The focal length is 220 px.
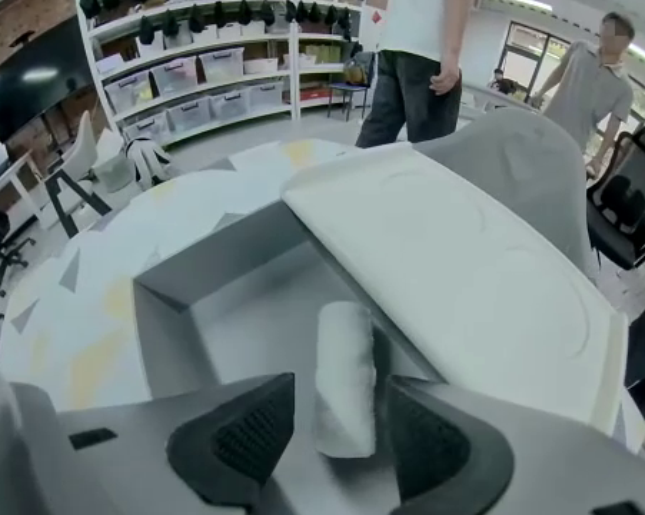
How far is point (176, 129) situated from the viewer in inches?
74.09

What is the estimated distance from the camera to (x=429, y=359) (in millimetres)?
90

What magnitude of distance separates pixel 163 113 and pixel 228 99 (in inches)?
26.87

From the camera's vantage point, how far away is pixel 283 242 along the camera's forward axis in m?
0.195

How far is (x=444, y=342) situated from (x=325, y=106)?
12.080 ft

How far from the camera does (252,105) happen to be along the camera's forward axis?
2213mm

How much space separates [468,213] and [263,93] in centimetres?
289.3

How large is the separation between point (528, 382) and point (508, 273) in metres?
0.066

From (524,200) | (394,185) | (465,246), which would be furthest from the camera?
(524,200)

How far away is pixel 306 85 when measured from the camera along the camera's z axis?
2616mm

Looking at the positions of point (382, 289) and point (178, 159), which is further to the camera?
point (178, 159)

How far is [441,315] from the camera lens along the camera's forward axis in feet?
0.316

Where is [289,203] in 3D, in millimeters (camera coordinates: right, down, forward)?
(-23, -38, 152)

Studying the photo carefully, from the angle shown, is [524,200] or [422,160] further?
[524,200]

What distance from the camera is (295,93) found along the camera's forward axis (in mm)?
2343

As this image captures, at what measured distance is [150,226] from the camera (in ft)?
0.800

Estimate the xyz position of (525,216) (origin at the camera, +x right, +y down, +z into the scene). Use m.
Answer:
(0.496, -0.109, 0.403)

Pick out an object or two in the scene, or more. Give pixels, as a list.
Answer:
- grey box [200,285]
- small white roll [346,365]
